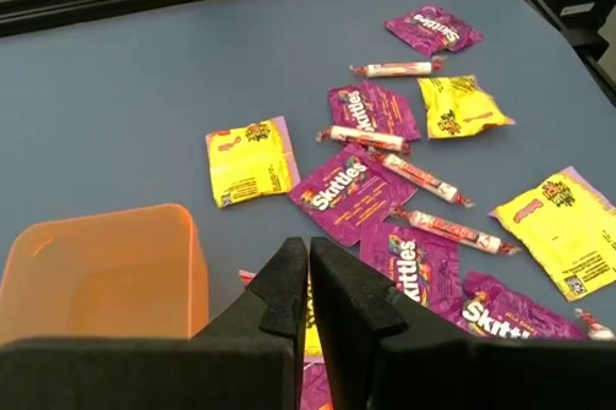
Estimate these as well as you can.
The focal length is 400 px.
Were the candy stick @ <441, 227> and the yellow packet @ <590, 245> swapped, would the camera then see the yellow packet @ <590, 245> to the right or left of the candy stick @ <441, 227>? left
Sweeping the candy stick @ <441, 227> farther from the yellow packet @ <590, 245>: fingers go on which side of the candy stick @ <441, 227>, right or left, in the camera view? right
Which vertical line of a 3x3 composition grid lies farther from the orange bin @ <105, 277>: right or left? right
